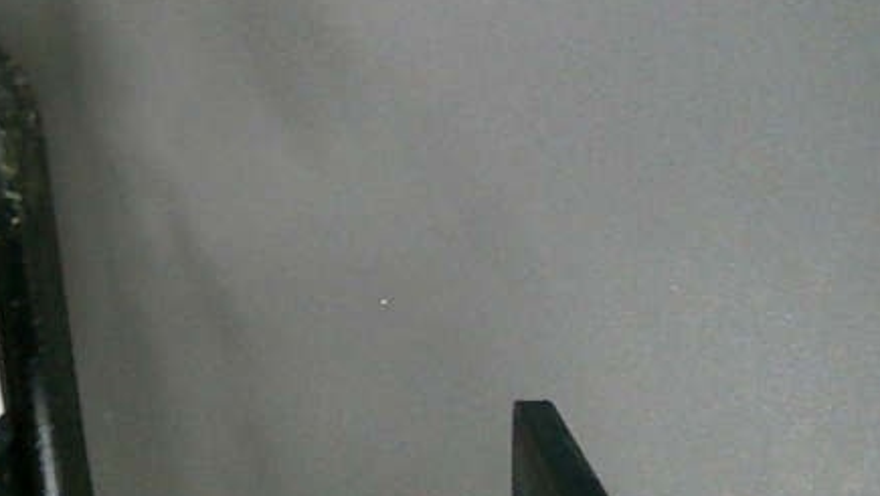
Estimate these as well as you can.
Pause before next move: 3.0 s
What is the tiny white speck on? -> The plain grey surface
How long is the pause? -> 3.0 s
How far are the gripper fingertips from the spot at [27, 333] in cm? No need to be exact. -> 6
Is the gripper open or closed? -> It isn't clear from this photo whether the gripper is open or closed.
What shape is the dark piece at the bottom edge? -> Tapered, with a flat tip
